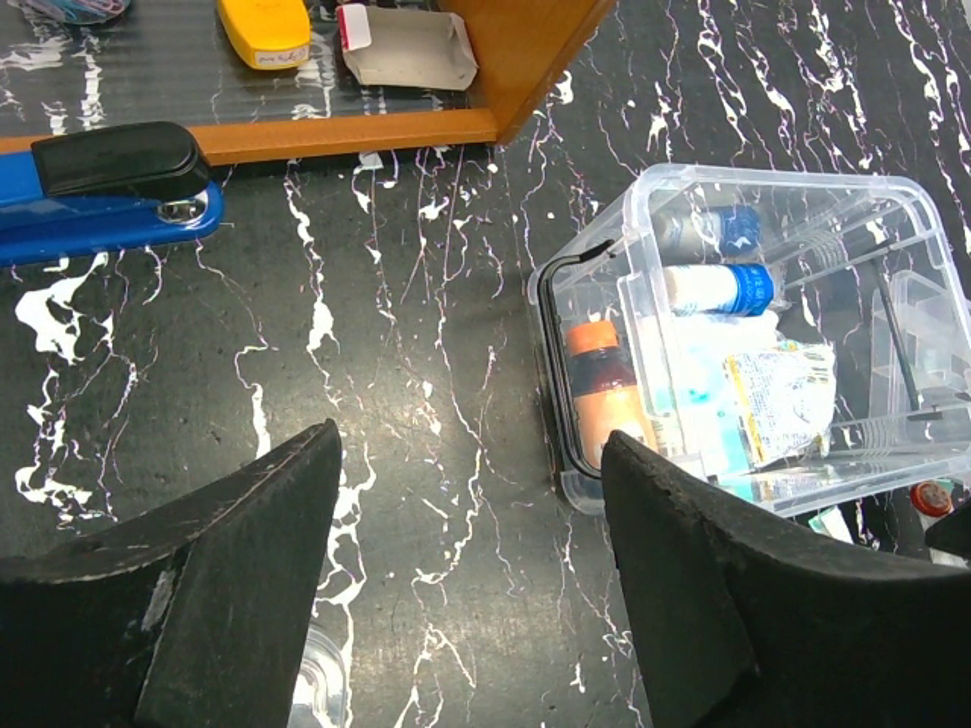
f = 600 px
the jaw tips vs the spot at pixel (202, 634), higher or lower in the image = higher
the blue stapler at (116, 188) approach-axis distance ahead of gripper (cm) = 13.9
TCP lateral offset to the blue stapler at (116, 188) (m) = 0.154 left
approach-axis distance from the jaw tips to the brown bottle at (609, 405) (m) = 0.113
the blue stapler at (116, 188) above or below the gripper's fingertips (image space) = above
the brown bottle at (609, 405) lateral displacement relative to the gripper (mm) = 75 right
